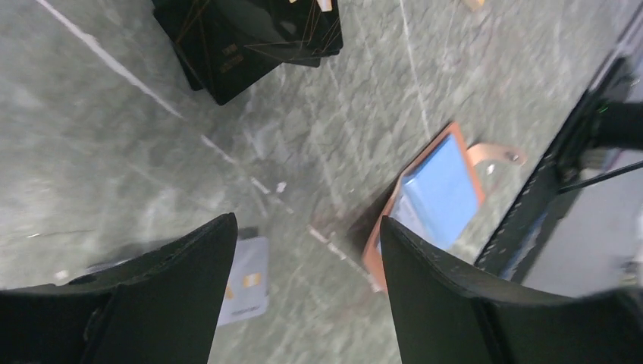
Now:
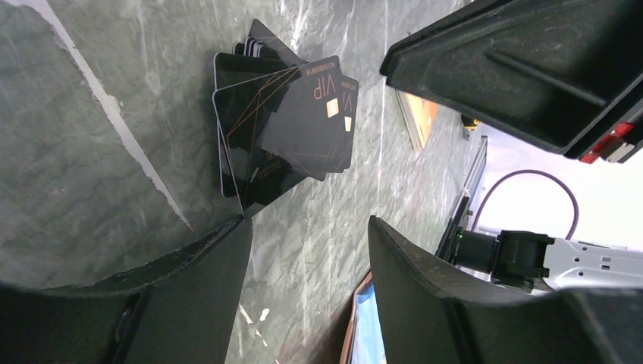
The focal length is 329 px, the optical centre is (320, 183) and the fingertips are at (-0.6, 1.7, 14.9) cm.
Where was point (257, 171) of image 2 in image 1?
[218, 67]
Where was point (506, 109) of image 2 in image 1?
out of view
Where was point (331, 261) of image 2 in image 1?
[356, 143]
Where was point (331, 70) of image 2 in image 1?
out of view
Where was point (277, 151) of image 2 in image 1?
[234, 46]
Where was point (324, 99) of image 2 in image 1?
out of view
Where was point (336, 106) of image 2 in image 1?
out of view
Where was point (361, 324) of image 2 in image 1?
[405, 202]
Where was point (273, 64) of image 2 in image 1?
out of view
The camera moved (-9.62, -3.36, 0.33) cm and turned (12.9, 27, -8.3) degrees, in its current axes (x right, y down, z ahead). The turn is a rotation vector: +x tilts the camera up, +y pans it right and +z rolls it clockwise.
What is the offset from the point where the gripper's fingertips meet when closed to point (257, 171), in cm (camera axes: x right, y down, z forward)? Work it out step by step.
Match in image 1: (218, 67)
Lens distortion: small
With the camera's turn undone = (218, 67) rotated by (-12.9, -27, 8.3) degrees = (36, 96)
Disparity in x = 36 − 257 = -221 px
Pixels from centre = 36 − 320 = -284 px
Depth = (focal length × move right − pixels from centre × move ahead) ÷ disparity = (329 × (-9.62) − (-284) × 0.33) ÷ (-221) = (-3164.98 − (-93.72)) ÷ (-221) = -3071.26 ÷ (-221) = 13.9 cm
Right of the camera = (x − centre x) × depth ÷ focal length = (257 − 320) × 13.9 ÷ 329 = -2.7 cm
Down from the camera = (y − centre y) × depth ÷ focal length = (171 − 183) × 13.9 ÷ 329 = -0.5 cm
Offset = (right, down, depth) − fingertips = (-2.7, -0.5, 13.9) − (-0.6, 1.7, 14.9) = (-2.1, -2.2, -1.0) cm
Between the fingers? no
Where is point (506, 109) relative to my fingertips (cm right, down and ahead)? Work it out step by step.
Match in image 1: out of view, so can't triangulate
Depth ≈ 13.6 cm
Right of the camera = (x − centre x) × depth ÷ focal length = (506 − 320) × 13.6 ÷ 329 = 7.7 cm
Down from the camera = (y − centre y) × depth ÷ focal length = (109 − 183) × 13.6 ÷ 329 = -3.1 cm
Offset = (right, down, depth) − fingertips = (7.7, -3.1, 13.6) − (-0.6, 1.7, 14.9) = (8.3, -4.8, -1.3) cm
Between the fingers? no
